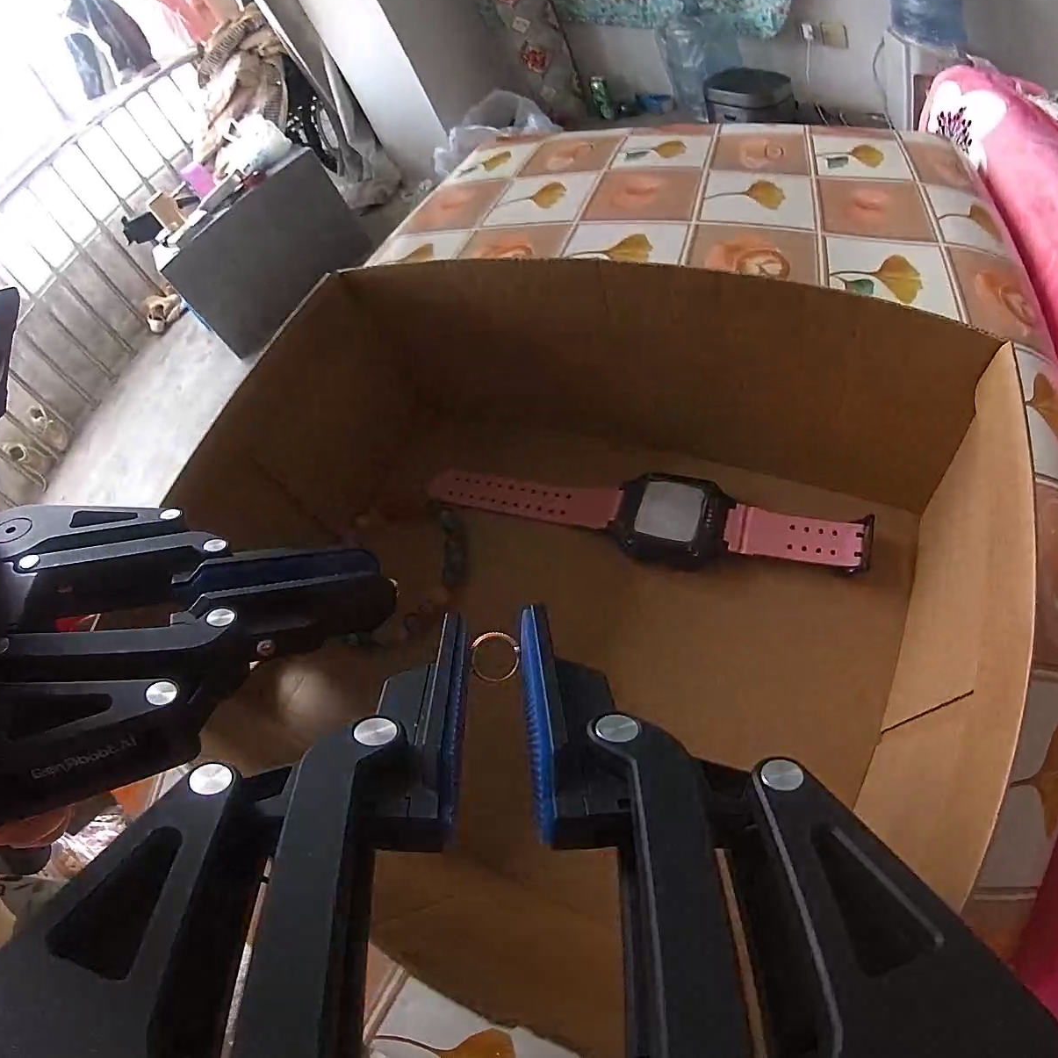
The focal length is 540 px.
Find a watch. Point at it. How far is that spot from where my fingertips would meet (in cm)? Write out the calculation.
Where the fingertips would meet: pixel (493, 647), depth ≈ 12.9 cm
Watch: pixel (673, 521), depth ≈ 22.8 cm
Ahead = object depth - fingertip depth = 22.8 - 12.9 = 9.9 cm
Right of the fingertips ≈ 8.0 cm
Down from the fingertips ≈ -2.7 cm
Straight-line distance = √(ahead² + right² + down²) = √(9.9² + 8.0² + (-2.7)²) = 13.0 cm
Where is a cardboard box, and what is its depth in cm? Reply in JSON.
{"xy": [591, 374], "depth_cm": 24.5}
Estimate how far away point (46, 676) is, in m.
0.086
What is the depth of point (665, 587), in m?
0.230
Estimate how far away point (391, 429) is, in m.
0.323
